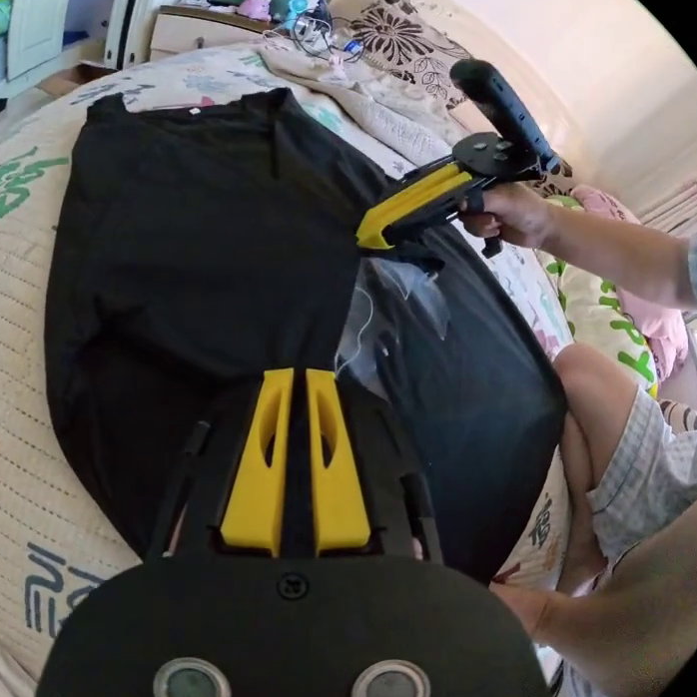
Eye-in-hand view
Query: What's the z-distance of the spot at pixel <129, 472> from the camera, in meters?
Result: 0.099 m
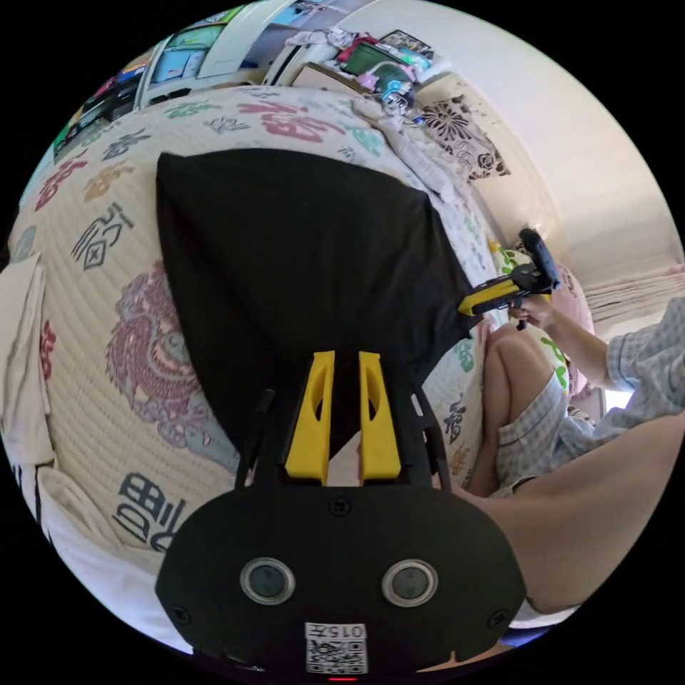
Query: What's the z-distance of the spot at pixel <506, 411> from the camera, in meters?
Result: 0.367 m
